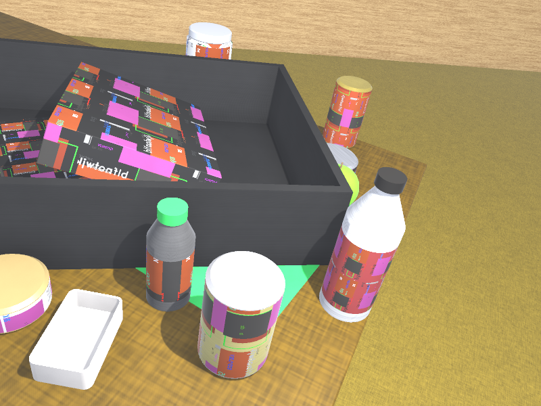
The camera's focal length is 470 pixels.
From the camera's point of view, which is nearer: the box located at column 126, row 132 or the can located at column 347, row 111? Tell me briefly. -> The box, it seems.
Let me know the depth of the spot at column 383, row 260. Tell me briefly. -> 19.4 inches, roughly.
What's the length of the vector from the spot at column 199, row 248 to the box located at column 126, row 132? Answer in a sentence. -> The distance is about 6.5 inches.
Tell me the distance from the camera to the bottle located at column 170, row 256. Tell me briefly. -> Approximately 18.4 inches.
